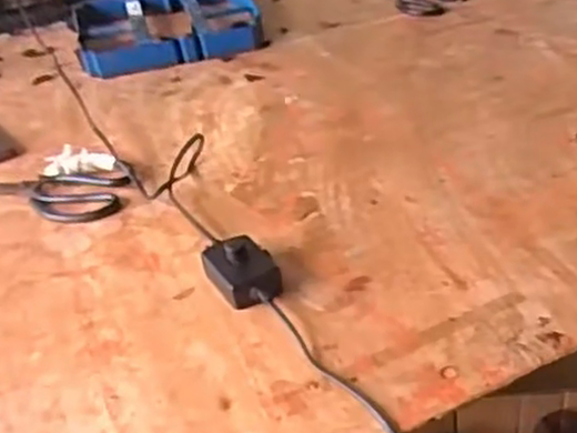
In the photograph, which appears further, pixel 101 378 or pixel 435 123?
pixel 435 123

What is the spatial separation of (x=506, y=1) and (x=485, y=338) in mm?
784

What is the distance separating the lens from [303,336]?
64.8 centimetres

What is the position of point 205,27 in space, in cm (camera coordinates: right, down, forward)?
(-11.4, -27.5, 123.2)

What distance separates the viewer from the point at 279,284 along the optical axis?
0.696 metres

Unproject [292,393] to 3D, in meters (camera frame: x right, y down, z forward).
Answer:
(0.003, 0.139, 0.600)

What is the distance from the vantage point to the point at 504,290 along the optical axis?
66.3 cm

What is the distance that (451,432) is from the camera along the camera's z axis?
2.530ft

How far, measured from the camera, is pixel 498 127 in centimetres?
90.8

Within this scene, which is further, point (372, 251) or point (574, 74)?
point (574, 74)

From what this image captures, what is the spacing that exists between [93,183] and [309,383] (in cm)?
41.4

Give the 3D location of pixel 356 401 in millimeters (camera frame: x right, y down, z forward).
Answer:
(51, 142, 579)

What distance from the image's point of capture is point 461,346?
61.2 cm

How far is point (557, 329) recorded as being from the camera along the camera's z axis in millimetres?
608

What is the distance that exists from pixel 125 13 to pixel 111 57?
17.3 centimetres

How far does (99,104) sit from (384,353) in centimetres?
61.7

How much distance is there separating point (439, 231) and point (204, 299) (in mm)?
234

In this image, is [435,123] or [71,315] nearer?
[71,315]

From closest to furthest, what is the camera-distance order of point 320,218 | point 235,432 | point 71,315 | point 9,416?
point 235,432
point 9,416
point 71,315
point 320,218

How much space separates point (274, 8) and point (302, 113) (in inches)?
16.01

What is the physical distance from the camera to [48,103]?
3.661ft

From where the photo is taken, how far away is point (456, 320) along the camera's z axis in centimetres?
63.8

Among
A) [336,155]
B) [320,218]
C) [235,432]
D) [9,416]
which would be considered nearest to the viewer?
[235,432]
